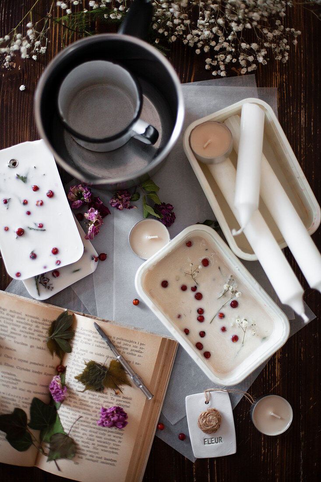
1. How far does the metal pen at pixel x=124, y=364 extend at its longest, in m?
0.088 m
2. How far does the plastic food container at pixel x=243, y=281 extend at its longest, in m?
0.135 m
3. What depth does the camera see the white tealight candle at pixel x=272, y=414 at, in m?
0.395 m
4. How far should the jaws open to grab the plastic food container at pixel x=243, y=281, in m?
0.087 m
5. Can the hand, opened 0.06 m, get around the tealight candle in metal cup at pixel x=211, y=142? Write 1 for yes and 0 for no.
1
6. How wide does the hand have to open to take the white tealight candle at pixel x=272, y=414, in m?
0.039 m
